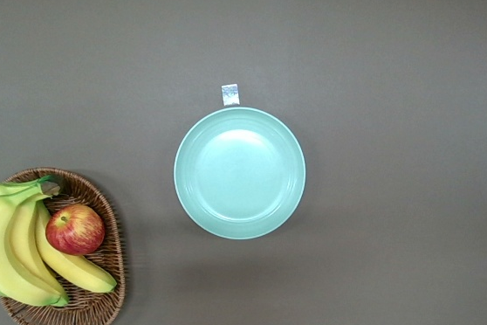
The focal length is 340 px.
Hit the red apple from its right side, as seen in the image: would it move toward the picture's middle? no
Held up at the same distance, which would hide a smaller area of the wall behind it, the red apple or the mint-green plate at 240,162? the red apple
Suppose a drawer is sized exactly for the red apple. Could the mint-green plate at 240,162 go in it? no
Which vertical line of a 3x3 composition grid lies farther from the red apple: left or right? right
